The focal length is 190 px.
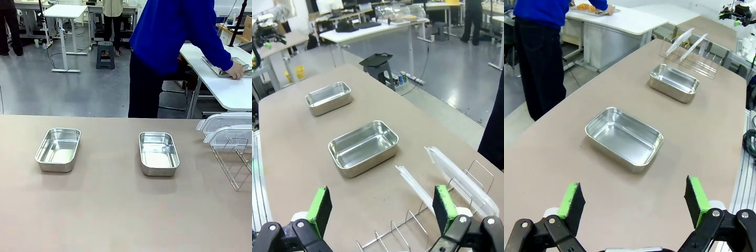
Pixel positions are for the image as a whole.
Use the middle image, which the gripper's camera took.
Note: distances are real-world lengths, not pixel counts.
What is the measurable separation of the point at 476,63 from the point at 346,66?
2733 mm

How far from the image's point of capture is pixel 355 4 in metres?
4.478

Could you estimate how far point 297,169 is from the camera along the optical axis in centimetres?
56.5

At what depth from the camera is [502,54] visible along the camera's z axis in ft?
8.577

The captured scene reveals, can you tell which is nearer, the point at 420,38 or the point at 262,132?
the point at 262,132

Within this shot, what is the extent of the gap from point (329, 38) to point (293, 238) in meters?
1.894

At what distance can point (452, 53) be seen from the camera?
3364 mm

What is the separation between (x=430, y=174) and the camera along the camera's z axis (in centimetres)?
49.4

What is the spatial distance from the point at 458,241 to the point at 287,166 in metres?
0.608

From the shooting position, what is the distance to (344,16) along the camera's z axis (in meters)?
3.702

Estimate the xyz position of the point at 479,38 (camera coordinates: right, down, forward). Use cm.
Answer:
(229.6, -195.5, 367.1)

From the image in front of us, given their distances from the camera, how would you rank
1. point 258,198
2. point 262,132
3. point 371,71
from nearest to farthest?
point 258,198 → point 262,132 → point 371,71

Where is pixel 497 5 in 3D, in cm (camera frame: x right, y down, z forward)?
(265.4, -264.6, 309.4)

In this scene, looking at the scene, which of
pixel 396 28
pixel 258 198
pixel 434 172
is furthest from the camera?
pixel 396 28

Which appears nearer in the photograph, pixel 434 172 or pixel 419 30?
pixel 434 172

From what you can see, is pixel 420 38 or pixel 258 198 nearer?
pixel 258 198

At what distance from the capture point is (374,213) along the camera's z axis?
0.432 m

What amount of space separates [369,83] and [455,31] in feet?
15.466

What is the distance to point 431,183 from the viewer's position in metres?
0.474

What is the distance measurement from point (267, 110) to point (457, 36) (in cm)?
465.1

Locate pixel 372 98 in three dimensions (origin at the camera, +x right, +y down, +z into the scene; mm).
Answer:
(-24, -117, 814)

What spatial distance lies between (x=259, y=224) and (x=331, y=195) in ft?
1.179

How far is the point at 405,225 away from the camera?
397 millimetres
